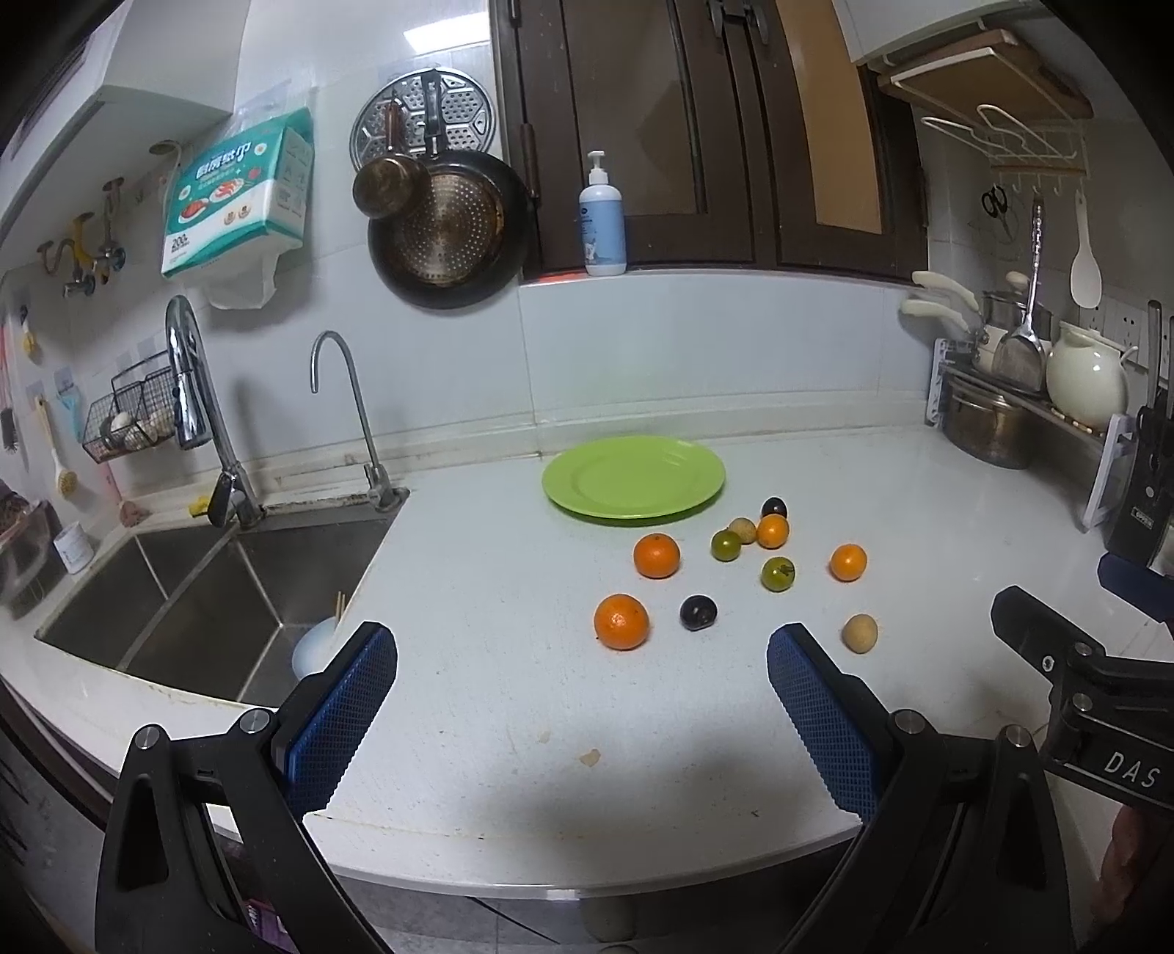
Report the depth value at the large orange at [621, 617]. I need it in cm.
30.2 centimetres
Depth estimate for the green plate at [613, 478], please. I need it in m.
0.551 metres
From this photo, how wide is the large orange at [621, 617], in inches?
1.5 inches
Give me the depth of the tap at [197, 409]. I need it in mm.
403 millimetres
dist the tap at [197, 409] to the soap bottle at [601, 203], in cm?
58.7 centimetres
